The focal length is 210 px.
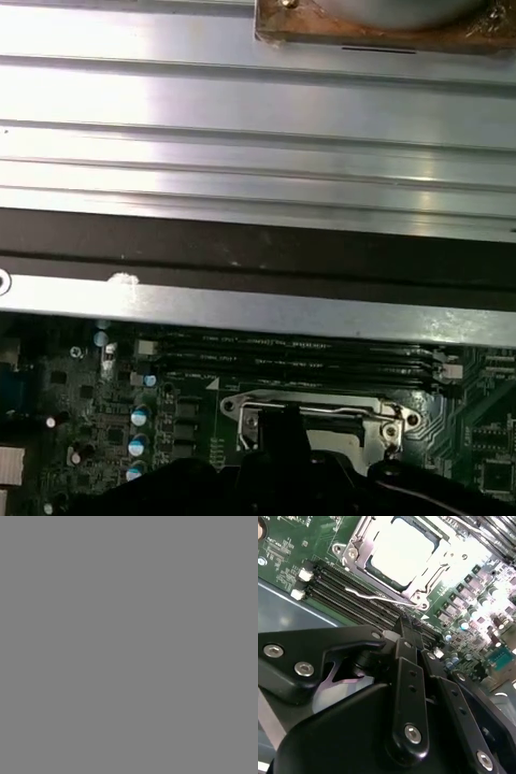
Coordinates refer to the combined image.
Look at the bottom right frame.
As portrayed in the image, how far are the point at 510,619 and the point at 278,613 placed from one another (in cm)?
22.9

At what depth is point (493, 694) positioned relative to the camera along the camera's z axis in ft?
0.75

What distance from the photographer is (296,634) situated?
86mm

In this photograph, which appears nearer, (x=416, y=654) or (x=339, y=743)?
(x=339, y=743)

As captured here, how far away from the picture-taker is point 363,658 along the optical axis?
10.7 centimetres

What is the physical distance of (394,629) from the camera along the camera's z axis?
15.8cm

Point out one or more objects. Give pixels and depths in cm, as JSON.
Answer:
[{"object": "cpu", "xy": [399, 548], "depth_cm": 17.2}]

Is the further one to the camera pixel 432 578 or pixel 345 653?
pixel 432 578

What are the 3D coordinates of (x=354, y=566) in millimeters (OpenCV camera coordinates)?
(-29, -69, 187)

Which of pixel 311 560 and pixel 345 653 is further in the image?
pixel 311 560

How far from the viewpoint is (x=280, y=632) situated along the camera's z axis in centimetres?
8.2

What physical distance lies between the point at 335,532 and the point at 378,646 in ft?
0.39

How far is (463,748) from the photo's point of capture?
66mm

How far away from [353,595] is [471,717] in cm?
15.6

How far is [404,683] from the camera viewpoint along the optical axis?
0.08 meters

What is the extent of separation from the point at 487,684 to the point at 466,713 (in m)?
0.17

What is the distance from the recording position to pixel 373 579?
7.61 inches

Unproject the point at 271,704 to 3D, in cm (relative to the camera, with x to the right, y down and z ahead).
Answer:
(-3.7, 1.9, 6.8)
